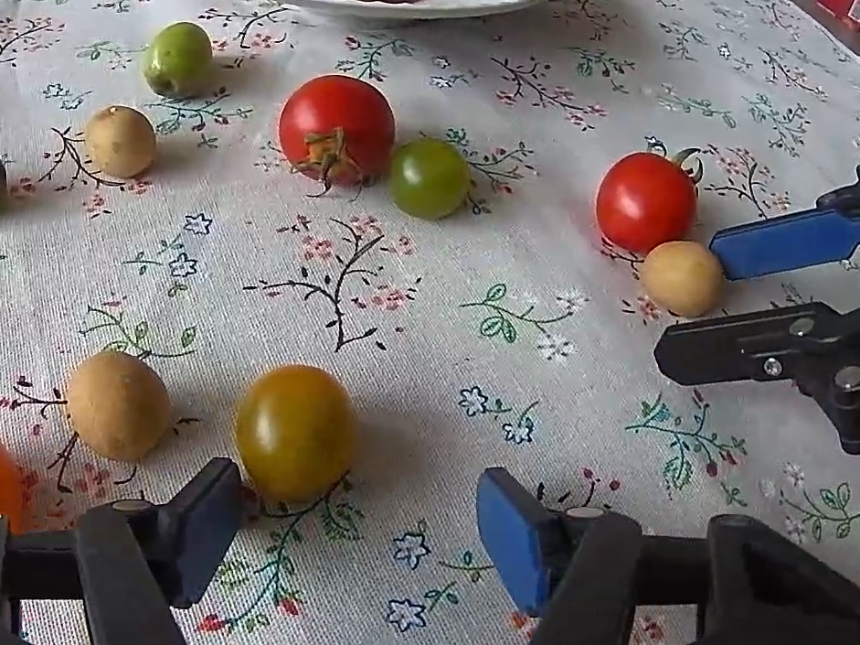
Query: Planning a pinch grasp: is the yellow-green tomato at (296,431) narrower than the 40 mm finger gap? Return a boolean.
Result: True
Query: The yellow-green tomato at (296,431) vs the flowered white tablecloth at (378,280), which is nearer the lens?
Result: The yellow-green tomato.
